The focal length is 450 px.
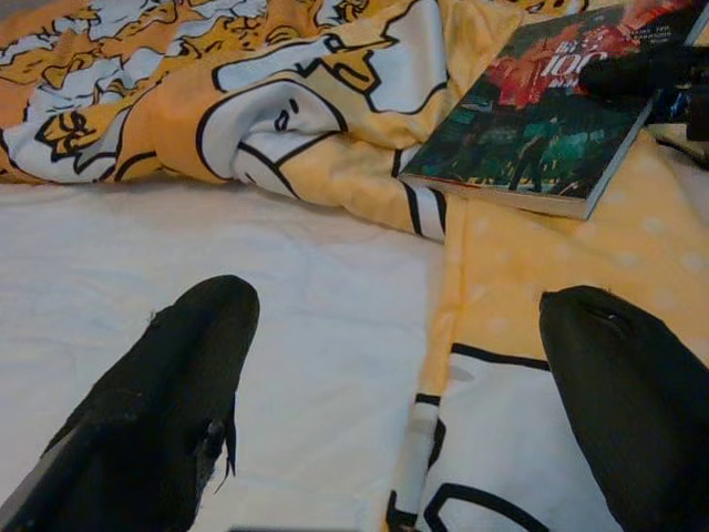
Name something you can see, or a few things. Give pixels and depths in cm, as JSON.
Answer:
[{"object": "book", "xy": [542, 122], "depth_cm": 30.5}]

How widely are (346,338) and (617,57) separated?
0.25 m

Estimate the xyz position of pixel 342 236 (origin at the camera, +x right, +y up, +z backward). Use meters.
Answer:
(-0.012, 0.025, -0.339)

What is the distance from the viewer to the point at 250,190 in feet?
1.30

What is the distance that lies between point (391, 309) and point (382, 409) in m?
0.07

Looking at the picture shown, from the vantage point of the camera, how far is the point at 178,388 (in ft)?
0.22

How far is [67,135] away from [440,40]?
367mm

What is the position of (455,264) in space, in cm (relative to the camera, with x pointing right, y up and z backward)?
(5.8, 0.3, -27.4)

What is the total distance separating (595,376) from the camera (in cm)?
8.0

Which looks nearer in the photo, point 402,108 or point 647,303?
point 647,303

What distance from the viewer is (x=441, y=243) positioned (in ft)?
1.02

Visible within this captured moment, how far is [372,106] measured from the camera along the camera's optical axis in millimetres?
371

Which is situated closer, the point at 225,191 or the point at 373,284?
the point at 373,284

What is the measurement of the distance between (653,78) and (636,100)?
15 millimetres

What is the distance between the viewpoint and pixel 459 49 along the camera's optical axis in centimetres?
39.7

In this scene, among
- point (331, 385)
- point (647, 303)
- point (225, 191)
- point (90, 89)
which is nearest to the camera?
point (647, 303)

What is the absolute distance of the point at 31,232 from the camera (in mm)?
430

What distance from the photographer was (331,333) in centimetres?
29.1
